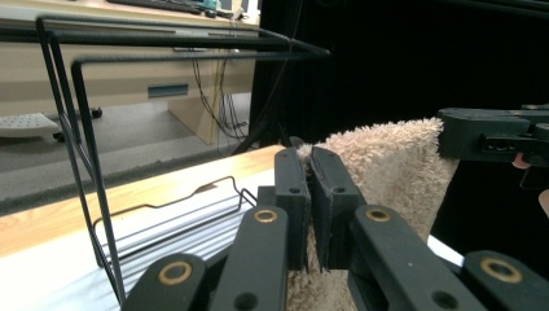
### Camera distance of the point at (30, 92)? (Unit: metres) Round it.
1.1

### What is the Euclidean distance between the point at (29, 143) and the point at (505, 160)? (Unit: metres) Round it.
1.9

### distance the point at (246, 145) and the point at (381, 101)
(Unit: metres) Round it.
0.7

